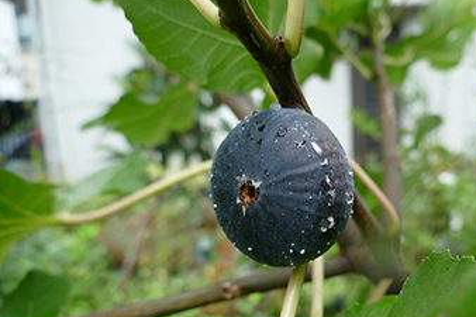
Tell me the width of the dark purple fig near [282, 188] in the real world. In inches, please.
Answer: 2.0 in
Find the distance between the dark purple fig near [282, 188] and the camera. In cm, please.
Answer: 21.3 cm
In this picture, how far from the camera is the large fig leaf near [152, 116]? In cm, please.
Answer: 40.0 cm
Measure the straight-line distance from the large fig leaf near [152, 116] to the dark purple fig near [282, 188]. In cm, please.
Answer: 21.2 cm
